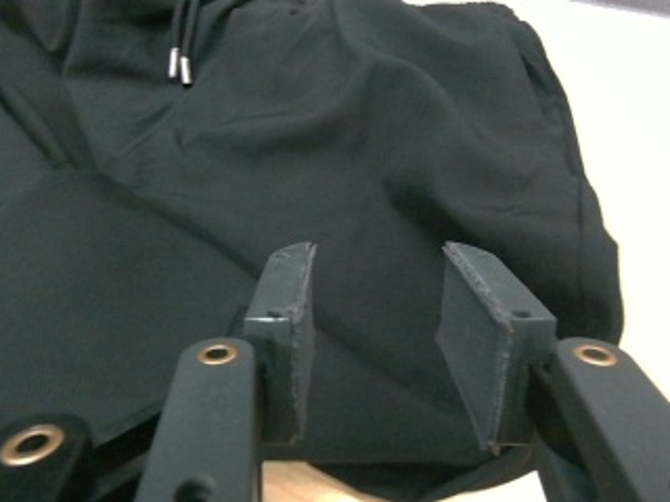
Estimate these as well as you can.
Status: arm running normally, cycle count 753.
From where the camera sits, does the spot at (179,63) lie nearer than the surface at (246,450)? Yes or no?
no

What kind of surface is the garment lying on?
A pale, light-coloured surface

How far do you reckon the spot at (179,63) is from the surface at (428,107)?
0.169 m

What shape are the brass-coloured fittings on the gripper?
They are round rings with a hole in the middle.

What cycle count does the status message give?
753 cycles

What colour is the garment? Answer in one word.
Black

